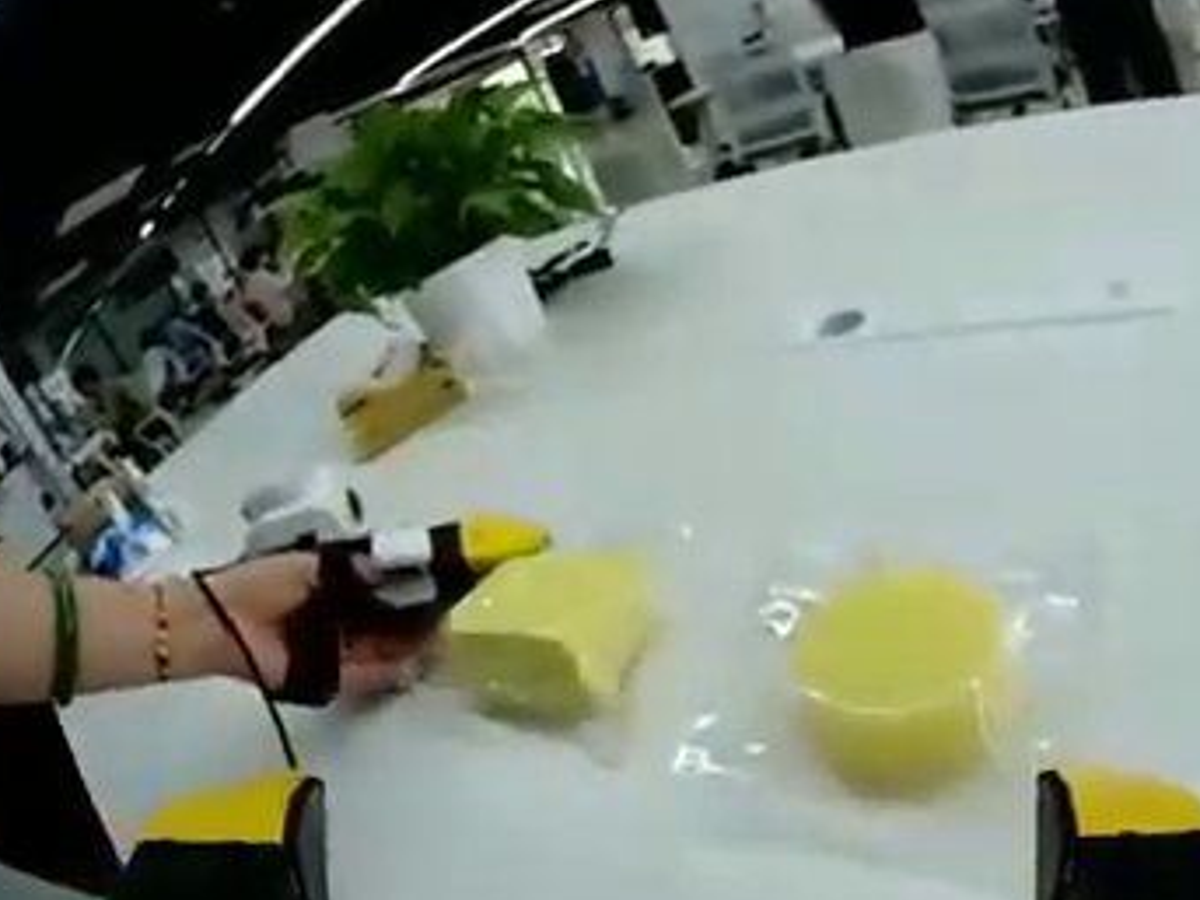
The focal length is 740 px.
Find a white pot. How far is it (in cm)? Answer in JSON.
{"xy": [477, 313], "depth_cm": 78.7}
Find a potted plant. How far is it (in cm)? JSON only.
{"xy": [432, 194], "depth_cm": 70.7}
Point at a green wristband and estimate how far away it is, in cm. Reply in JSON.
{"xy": [64, 586], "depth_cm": 27.9}
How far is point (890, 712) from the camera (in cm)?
22.3
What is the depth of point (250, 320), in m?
5.065
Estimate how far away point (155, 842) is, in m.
0.075
